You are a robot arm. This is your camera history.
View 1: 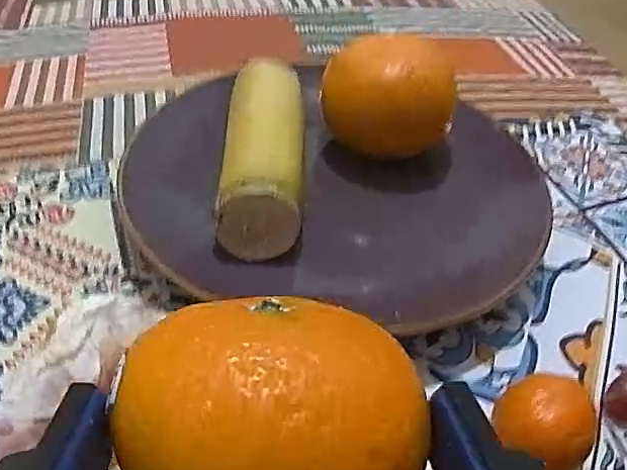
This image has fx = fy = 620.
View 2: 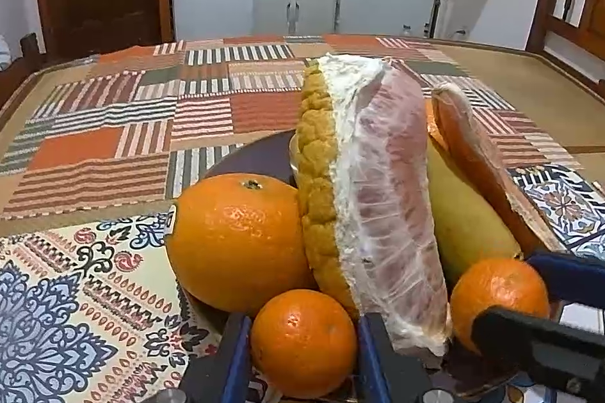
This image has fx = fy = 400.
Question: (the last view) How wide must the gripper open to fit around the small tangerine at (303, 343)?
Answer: 3.1 centimetres

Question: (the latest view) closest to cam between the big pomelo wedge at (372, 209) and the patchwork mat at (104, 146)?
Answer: the big pomelo wedge

